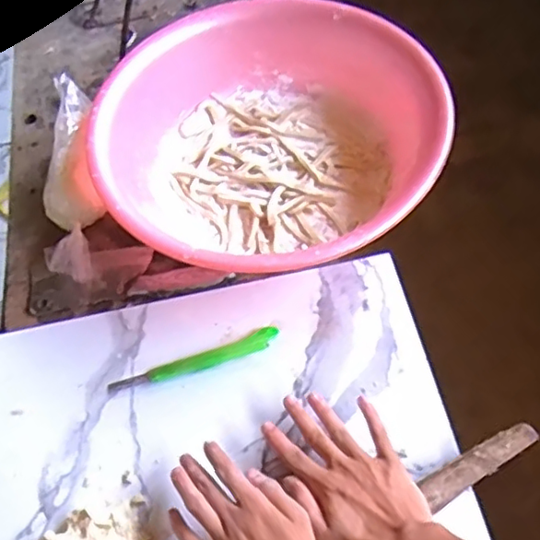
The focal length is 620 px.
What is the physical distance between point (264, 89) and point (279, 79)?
26 mm

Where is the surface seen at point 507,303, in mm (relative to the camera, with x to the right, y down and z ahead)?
(736, 104, 1897)

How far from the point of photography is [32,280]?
75.5 centimetres

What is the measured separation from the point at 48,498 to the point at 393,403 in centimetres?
36.0

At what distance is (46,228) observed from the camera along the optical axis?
0.81 meters

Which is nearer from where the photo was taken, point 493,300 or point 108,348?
point 108,348

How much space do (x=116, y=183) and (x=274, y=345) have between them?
10.00 inches

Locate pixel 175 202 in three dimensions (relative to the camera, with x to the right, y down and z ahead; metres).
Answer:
(-0.122, -0.087, 0.795)

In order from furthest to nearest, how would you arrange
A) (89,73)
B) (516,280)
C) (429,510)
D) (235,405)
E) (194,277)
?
(516,280) → (89,73) → (194,277) → (235,405) → (429,510)

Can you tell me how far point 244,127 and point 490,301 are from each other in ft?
4.34

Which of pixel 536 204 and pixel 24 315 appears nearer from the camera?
pixel 24 315

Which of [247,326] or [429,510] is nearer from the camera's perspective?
[429,510]

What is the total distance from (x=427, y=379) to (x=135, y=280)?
1.153 feet

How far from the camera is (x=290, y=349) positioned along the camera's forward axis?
0.67 meters

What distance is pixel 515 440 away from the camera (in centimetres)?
57.5

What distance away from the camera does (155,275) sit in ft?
2.40

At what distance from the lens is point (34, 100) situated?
0.93m

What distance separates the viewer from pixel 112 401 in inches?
25.84

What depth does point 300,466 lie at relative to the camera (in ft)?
1.86

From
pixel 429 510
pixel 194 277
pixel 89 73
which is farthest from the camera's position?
pixel 89 73

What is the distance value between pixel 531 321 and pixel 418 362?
1.38m

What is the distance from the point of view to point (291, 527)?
51.5 centimetres

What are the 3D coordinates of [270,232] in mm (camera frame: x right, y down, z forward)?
(1, -46, 758)
